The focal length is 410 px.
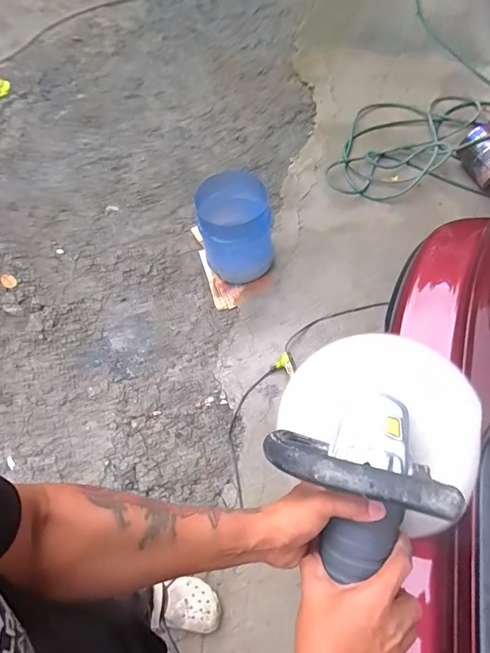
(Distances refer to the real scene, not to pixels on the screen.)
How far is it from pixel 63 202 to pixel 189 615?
1.578m

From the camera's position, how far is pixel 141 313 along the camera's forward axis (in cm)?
153.2

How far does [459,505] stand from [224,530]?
0.667 ft

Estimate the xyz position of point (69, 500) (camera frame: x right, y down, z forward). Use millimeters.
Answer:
(-145, 144, 342)

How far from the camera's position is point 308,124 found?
6.623 feet

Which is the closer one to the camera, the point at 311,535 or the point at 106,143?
the point at 311,535

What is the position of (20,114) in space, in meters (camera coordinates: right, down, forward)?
(-1.090, -1.031, 2.014)

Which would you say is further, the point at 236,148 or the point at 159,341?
the point at 236,148

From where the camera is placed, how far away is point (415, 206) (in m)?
1.675

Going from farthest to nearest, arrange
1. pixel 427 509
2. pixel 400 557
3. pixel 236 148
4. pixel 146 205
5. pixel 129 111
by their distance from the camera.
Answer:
pixel 129 111 > pixel 236 148 > pixel 146 205 > pixel 400 557 > pixel 427 509

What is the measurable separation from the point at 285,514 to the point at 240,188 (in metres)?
1.231

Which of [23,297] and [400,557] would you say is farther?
[23,297]

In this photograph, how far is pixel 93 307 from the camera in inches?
60.25

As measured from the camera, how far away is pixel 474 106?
192.7 centimetres

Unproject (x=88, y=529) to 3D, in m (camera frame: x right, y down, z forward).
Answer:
(-0.127, 0.165, 0.337)

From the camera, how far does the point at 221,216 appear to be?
56.37 inches

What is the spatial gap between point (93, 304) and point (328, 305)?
86.0 centimetres

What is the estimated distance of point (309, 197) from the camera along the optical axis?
1.753m

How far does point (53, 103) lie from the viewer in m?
2.135

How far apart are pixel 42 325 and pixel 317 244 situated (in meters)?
1.071

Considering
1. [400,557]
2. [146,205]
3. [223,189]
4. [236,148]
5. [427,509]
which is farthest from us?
[236,148]

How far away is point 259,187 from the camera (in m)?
1.425

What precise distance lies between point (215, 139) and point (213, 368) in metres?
1.182
